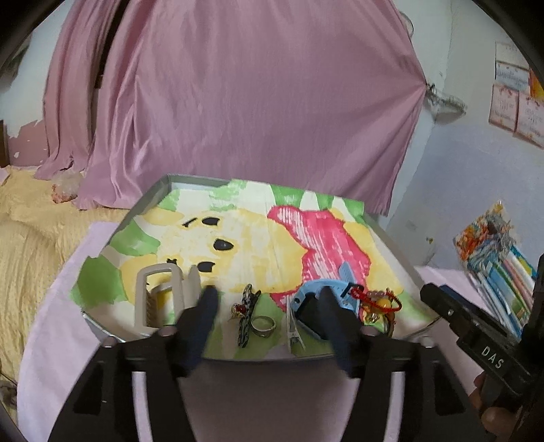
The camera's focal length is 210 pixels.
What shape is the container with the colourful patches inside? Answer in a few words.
Rectangular with rounded corners
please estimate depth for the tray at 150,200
23.1 cm.
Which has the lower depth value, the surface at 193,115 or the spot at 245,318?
The spot at 245,318.
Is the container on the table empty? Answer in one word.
No
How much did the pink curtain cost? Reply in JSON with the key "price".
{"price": "can't tell from the photo"}
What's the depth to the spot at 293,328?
16.6 cm.
